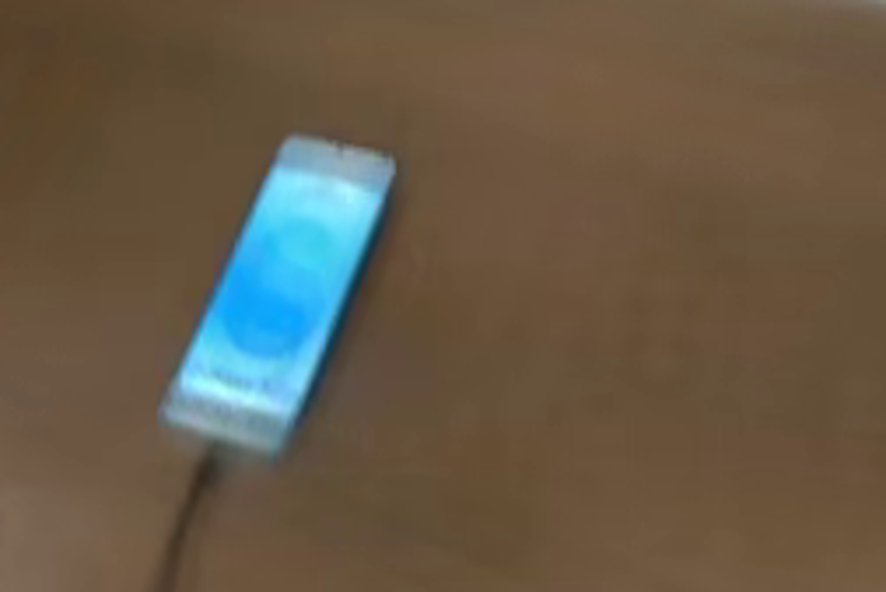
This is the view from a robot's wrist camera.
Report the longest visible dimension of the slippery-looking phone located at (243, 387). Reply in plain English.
close to 0.180 metres
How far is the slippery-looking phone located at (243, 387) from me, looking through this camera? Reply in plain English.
0.602 metres or so.
